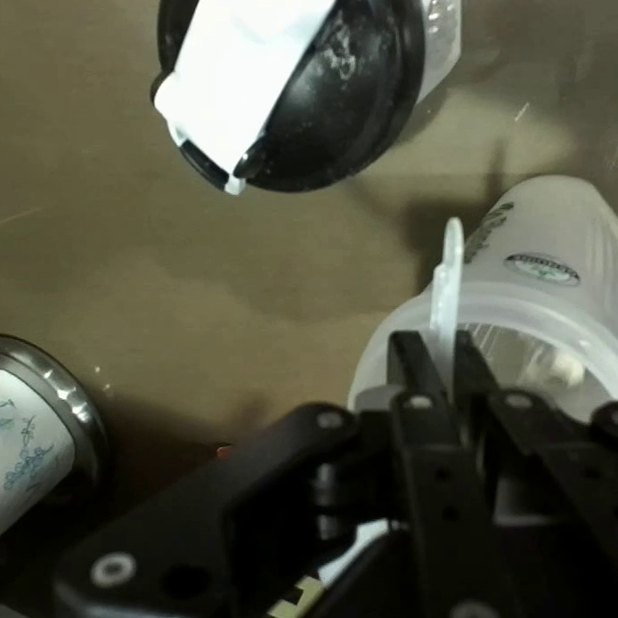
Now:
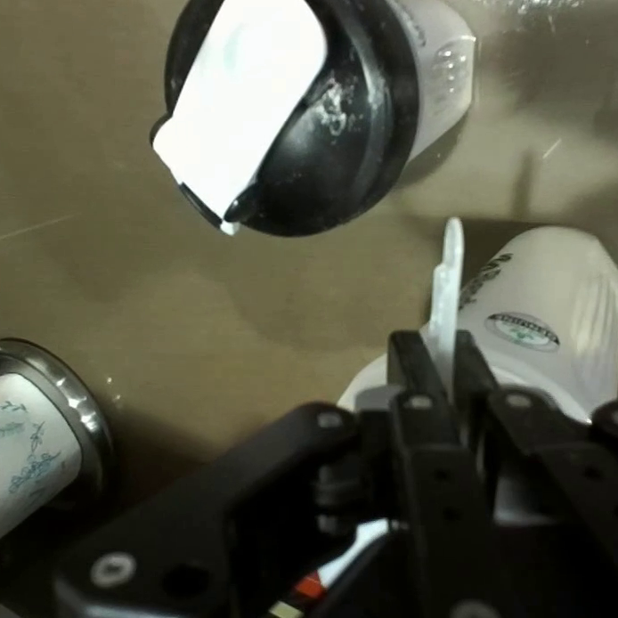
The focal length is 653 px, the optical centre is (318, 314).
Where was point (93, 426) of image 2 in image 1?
[85, 416]
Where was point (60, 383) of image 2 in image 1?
[47, 375]
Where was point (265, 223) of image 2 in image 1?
[272, 179]
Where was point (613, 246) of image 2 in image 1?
[608, 194]
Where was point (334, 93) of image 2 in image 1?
[342, 34]
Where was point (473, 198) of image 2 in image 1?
[465, 153]
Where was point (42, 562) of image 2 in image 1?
[38, 561]
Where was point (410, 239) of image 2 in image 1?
[403, 199]
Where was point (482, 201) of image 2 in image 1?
[475, 156]
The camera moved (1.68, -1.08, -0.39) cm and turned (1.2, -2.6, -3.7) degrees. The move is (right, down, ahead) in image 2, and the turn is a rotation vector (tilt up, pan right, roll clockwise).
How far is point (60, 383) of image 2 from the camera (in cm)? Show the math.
In image 1: (47, 375)
Lens distortion: small
Corrected for the turn = (47, 375) rotated by (-1.2, 2.6, 3.7) degrees = (77, 371)
Parallax in x = 77 - 60 = 17 px
Pixels from centre = 77 - 318 = -241 px
Depth = (focal length * move right - pixels from centre * move ahead) / parallax = (653 * 1.68 - (-241) * (-0.39)) / 17 = (1097.04 - 93.99) / 17 = 1003.05 / 17 = 59.0 cm
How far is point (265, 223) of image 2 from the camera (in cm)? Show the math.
In image 1: (272, 179)
Lens distortion: small
Corrected for the turn = (272, 179) rotated by (-1.2, 2.6, 3.7) degrees = (310, 192)
Parallax in x = 310 - 265 = 45 px
Pixels from centre = 310 - 318 = -8 px
Depth = (focal length * move right - pixels from centre * move ahead) / parallax = (653 * 1.68 - (-8) * (-0.39)) / 45 = (1097.04 - 3.12) / 45 = 1093.92 / 45 = 24.3 cm
